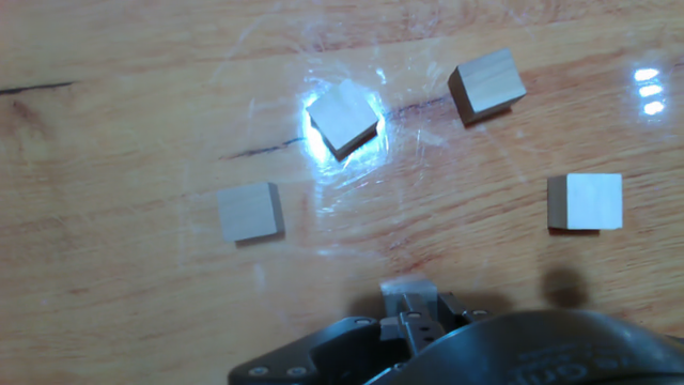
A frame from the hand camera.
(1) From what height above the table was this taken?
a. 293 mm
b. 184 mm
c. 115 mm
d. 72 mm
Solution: a.
